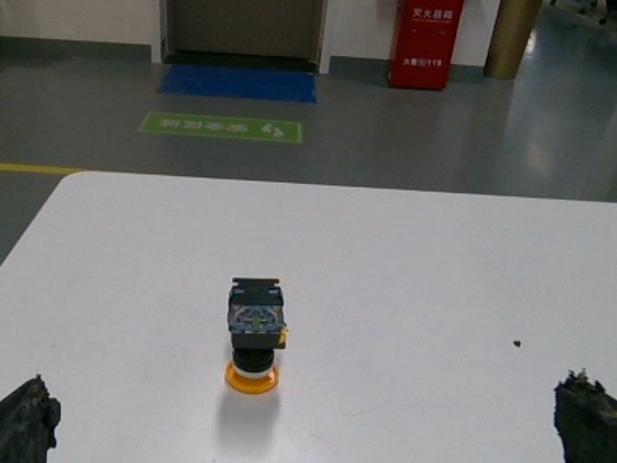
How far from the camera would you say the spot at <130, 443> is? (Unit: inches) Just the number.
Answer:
14.3
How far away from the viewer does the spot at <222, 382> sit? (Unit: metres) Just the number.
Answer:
0.423
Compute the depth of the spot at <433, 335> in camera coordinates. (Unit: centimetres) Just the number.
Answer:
50.2
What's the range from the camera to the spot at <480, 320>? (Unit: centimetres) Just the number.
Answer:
53.1
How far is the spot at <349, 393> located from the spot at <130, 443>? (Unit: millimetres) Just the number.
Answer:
151
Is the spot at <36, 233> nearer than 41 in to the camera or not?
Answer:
yes
